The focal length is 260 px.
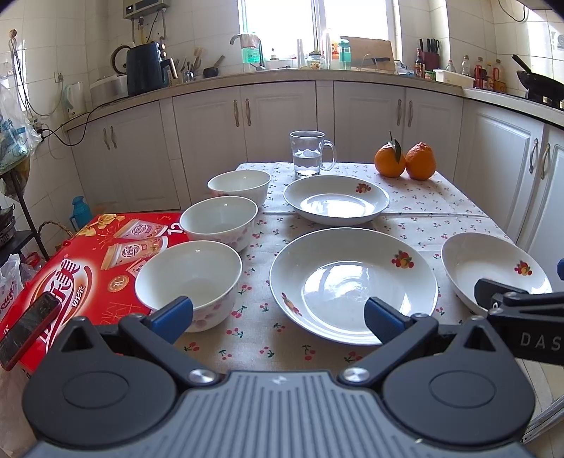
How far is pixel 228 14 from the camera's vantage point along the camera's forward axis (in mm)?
1262

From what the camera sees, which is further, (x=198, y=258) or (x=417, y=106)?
(x=417, y=106)

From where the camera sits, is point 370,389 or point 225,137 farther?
point 225,137

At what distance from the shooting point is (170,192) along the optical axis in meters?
1.480

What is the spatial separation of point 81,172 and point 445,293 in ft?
6.584

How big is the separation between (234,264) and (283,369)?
0.118 meters

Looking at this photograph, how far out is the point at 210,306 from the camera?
0.697 feet

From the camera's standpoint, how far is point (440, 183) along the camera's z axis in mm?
563

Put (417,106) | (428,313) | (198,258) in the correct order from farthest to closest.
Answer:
(417,106) → (198,258) → (428,313)

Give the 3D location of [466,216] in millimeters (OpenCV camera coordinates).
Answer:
(368, -40, 418)

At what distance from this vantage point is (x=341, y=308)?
0.263 meters

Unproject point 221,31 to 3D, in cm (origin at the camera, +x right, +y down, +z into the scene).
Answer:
(-38.7, -137.7, 133.0)

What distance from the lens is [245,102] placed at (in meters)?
1.186

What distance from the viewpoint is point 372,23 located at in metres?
1.302

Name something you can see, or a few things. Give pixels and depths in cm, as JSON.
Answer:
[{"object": "large plate", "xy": [353, 282], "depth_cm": 29.4}, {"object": "bowl", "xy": [189, 280], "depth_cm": 28.5}]

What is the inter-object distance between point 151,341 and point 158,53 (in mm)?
1590

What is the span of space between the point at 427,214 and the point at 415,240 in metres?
0.100

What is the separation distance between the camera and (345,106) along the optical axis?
116.6cm
